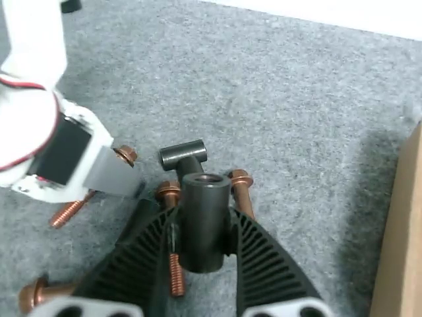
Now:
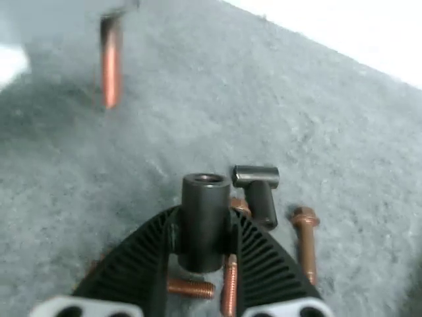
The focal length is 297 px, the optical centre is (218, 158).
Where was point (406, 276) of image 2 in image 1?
[345, 206]
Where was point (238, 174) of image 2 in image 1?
[163, 157]
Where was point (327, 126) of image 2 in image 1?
[250, 86]
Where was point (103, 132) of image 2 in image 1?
hidden
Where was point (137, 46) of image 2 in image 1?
hidden
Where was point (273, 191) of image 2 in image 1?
[203, 163]
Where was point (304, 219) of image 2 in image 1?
[238, 181]
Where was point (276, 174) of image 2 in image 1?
[202, 146]
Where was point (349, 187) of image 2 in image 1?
[280, 139]
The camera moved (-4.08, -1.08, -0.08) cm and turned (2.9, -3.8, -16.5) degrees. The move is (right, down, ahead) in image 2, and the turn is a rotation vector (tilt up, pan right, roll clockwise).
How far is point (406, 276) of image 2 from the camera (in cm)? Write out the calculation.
Same point in image 1: (345, 206)
Lens distortion: small
With the camera's turn undone = (345, 206) rotated by (-2.9, 3.8, 16.5) degrees = (348, 262)
Disparity in x = 348 - 406 = -58 px
Pixels from centre = 348 - 218 = 130 px
Depth = (focal length * move right - pixels from centre * move ahead) / disparity = (297 * (-4.08) - 130 * (-0.08)) / (-58) = (-1211.76 - (-10.4)) / (-58) = -1201.36 / (-58) = 20.7 cm
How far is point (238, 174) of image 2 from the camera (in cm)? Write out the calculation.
Same point in image 1: (163, 157)
Lens distortion: small
With the camera's turn undone = (163, 157) rotated by (-2.9, 3.8, 16.5) degrees = (183, 159)
Disparity in x = 183 - 238 = -55 px
Pixels from centre = 183 - 218 = -35 px
Depth = (focal length * move right - pixels from centre * move ahead) / disparity = (297 * (-4.08) - (-35) * (-0.08)) / (-55) = (-1211.76 - 2.8) / (-55) = -1214.56 / (-55) = 22.1 cm
